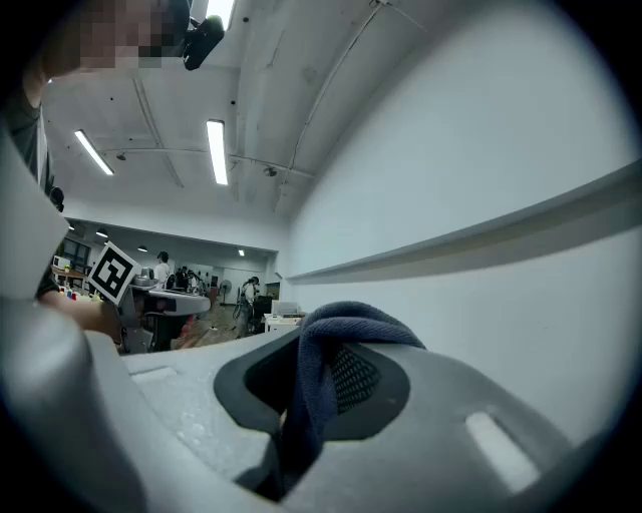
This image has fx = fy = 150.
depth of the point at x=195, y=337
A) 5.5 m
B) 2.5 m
B
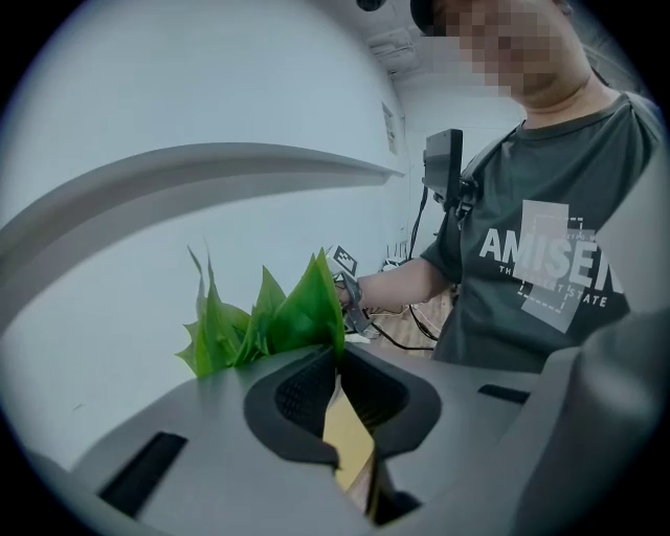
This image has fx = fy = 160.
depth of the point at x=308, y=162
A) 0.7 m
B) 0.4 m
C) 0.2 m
A
